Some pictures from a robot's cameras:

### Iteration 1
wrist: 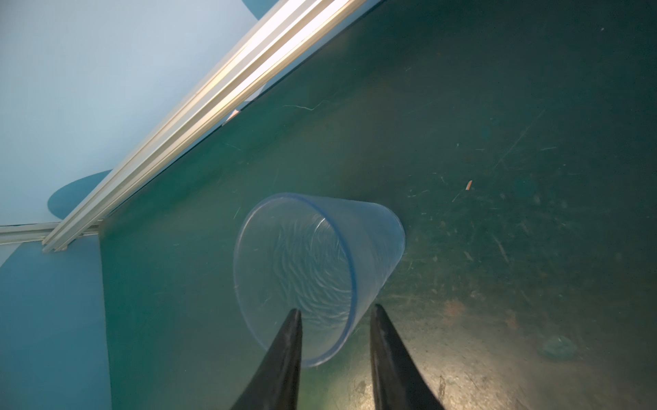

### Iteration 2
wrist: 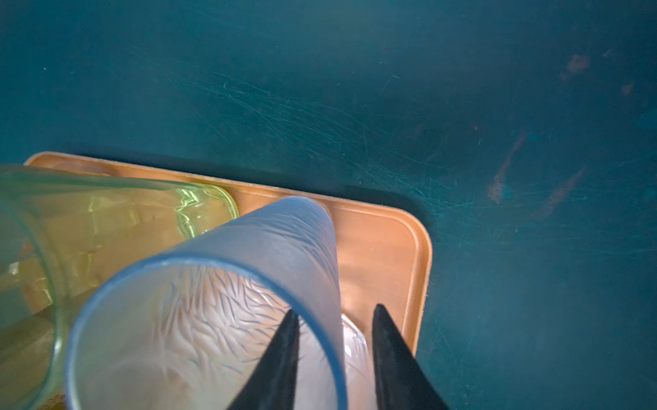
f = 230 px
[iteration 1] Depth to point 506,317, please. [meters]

0.186

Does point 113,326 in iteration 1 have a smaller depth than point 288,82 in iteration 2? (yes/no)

no

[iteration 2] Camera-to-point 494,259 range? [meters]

0.197

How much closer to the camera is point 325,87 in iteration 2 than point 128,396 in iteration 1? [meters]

0.325

